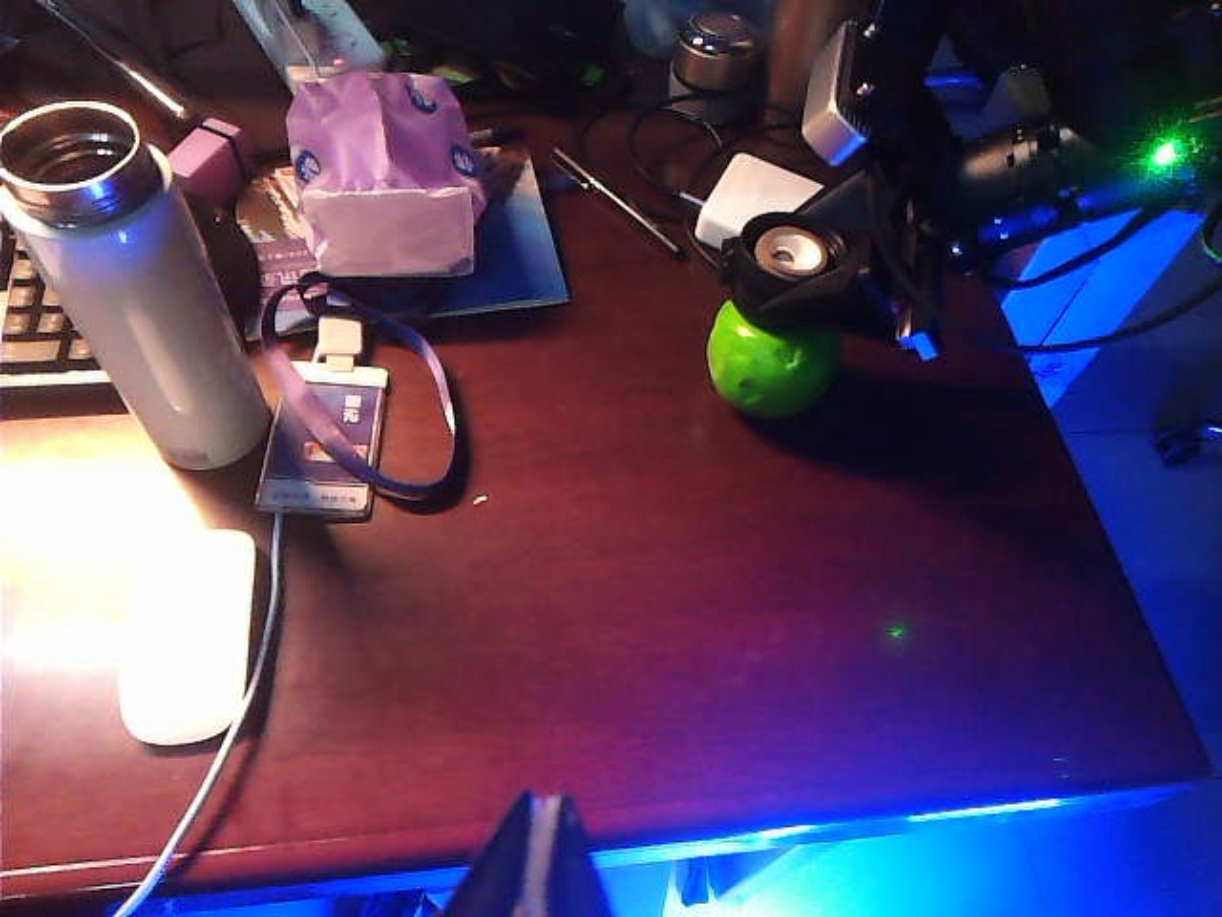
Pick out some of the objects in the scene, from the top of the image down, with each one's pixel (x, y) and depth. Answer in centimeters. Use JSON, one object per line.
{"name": "metal cylinder", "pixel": [716, 54], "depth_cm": 66.8}
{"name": "purple tissue pack", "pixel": [388, 170], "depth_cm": 51.5}
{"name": "silver pen", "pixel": [579, 174], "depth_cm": 66.5}
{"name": "white power adapter", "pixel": [749, 186], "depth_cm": 63.5}
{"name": "metal cylinder", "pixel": [100, 213], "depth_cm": 35.2}
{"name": "blue booklet", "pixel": [518, 266], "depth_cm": 60.3}
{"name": "purple lanyard", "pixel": [319, 293], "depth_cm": 56.2}
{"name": "black keyboard", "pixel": [41, 348], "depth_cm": 50.7}
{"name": "green ball", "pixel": [762, 373], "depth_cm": 50.7}
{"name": "ID badge", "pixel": [298, 476], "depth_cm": 49.9}
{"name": "white computer mouse", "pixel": [184, 658], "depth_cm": 43.2}

